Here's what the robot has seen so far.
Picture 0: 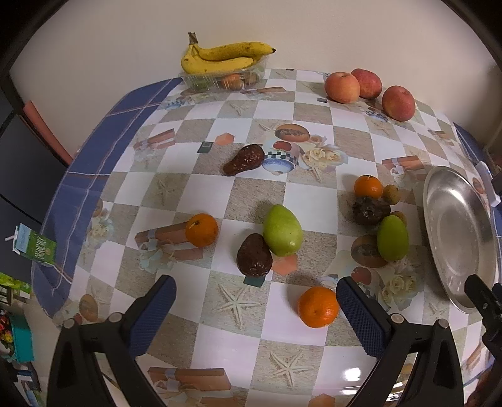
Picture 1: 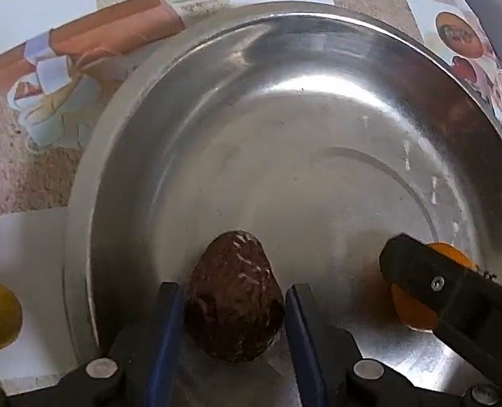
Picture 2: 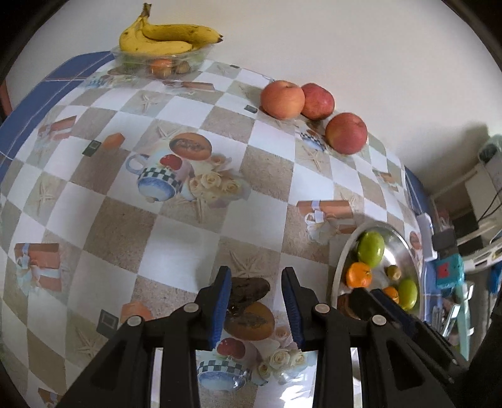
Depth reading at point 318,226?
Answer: The camera is 22.9 cm from point 318,226.
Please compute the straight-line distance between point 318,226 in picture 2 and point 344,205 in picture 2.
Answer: Straight line: 6.1 cm.
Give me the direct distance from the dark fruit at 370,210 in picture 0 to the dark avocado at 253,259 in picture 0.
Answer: My estimate is 13.0 cm.
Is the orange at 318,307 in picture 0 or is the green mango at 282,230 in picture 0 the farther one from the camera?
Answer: the green mango
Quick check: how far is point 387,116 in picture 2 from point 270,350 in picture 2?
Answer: Straight line: 53.5 cm.
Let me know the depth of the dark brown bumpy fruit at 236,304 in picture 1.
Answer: I'd say 12.3 cm.
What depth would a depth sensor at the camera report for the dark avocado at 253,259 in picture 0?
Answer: It's roughly 17.1 cm from the lens.
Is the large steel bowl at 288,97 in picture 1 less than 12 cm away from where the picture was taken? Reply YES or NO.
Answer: NO
